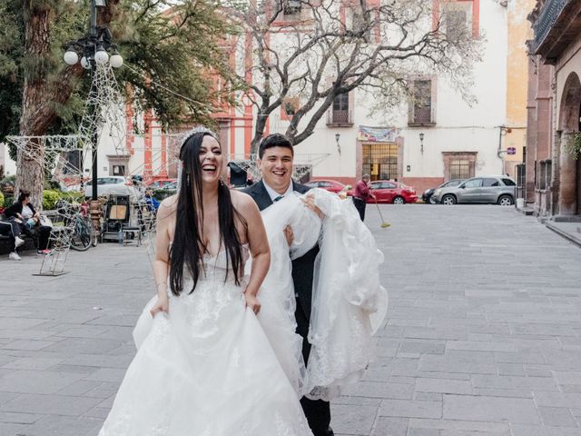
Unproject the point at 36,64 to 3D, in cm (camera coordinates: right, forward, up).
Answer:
(-600, 1786, 364)

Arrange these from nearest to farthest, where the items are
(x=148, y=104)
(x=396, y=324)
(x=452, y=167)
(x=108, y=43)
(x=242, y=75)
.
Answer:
1. (x=396, y=324)
2. (x=108, y=43)
3. (x=148, y=104)
4. (x=242, y=75)
5. (x=452, y=167)

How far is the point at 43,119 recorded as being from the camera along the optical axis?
1836 cm

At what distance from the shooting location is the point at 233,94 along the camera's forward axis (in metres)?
27.1

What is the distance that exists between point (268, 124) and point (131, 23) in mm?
22367

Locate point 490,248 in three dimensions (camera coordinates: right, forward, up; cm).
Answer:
(394, 1488, -60)

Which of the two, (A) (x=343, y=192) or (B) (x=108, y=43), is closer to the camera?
(A) (x=343, y=192)

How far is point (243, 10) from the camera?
1037 inches

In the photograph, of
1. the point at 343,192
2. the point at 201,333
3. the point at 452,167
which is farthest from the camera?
the point at 452,167

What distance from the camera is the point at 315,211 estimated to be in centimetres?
385

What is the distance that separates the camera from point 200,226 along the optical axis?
11.0 ft

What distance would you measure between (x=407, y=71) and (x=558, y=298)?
2066cm

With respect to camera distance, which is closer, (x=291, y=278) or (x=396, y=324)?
(x=291, y=278)

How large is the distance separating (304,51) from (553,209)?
980cm

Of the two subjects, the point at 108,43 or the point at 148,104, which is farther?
the point at 148,104

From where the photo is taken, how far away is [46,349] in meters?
6.39

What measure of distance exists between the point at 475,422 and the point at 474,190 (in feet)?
104

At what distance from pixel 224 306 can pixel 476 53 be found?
25280mm

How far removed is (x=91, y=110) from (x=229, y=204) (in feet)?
63.1

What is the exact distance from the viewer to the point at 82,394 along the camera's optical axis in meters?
5.03

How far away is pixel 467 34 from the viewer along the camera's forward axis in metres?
25.9

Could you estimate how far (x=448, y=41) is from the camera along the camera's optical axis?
83.3 feet

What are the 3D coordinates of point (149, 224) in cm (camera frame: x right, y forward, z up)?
(-322, 1722, -16)
